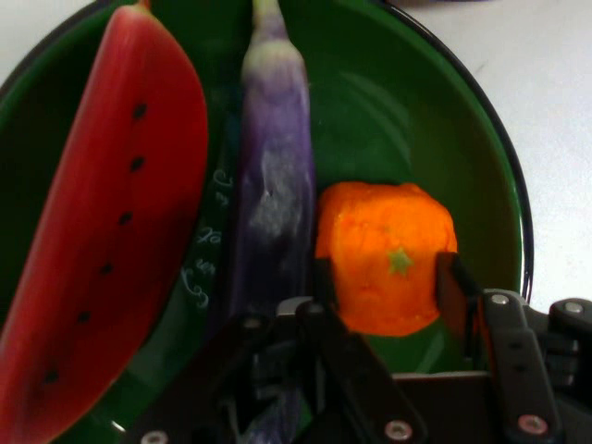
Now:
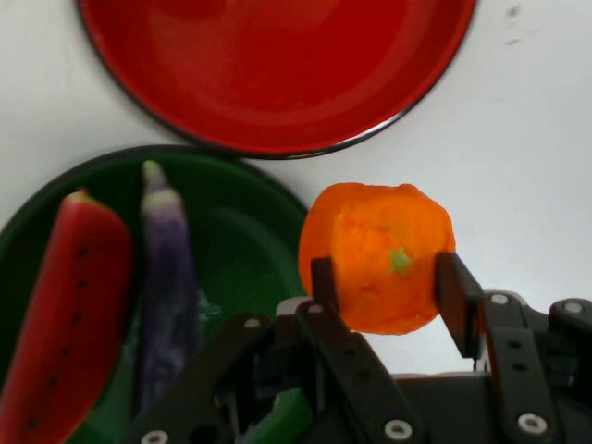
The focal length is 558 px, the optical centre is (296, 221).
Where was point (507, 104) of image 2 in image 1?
out of view
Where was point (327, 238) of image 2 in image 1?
moved
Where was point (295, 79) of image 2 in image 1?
out of view
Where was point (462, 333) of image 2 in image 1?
on the gripper
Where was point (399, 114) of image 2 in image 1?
out of view
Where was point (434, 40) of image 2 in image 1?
out of view
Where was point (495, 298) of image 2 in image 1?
on the gripper
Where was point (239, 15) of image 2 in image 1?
out of view
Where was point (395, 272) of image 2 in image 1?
moved
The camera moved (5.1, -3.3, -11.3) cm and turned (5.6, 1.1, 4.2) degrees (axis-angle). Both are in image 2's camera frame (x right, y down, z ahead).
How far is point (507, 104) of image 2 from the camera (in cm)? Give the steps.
Same point in image 1: out of view, so can't triangulate
Depth ~ 35.8 cm
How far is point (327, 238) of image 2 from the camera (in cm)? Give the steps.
Same point in image 1: it moved, so can't triangulate
Depth ~ 20.2 cm
